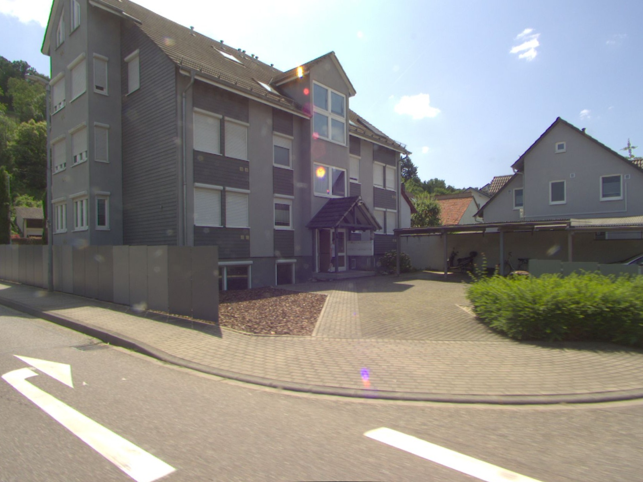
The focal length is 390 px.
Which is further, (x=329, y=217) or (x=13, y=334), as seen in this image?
(x=329, y=217)

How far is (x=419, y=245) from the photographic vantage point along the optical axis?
949 inches

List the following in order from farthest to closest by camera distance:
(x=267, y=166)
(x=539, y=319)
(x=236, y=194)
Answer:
(x=267, y=166)
(x=236, y=194)
(x=539, y=319)

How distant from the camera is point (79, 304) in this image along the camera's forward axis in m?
10.2

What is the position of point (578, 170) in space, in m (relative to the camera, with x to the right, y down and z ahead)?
(15.29, -4.02, 22.91)

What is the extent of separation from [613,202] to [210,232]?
21.9 metres

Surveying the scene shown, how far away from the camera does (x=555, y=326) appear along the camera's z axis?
253 inches

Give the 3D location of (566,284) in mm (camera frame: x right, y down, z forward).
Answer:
(4955, 849, 7753)

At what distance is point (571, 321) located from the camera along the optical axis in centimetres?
643

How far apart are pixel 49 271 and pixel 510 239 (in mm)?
20166

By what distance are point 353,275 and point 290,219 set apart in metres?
3.79

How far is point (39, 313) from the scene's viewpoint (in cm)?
936

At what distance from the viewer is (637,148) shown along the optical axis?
39.4m

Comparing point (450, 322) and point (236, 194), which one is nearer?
point (450, 322)

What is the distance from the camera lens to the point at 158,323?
25.4 ft

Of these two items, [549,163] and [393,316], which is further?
[549,163]

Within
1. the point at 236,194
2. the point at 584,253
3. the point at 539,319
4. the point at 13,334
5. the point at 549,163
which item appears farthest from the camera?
the point at 549,163

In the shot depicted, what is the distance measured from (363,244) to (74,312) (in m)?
12.9

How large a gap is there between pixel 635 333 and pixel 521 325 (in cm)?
173

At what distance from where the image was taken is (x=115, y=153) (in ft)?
54.8

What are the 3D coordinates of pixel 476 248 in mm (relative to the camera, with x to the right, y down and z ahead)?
(8691, 384, 21742)

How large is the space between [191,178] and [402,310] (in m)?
9.01

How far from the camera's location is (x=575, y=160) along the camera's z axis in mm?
23020
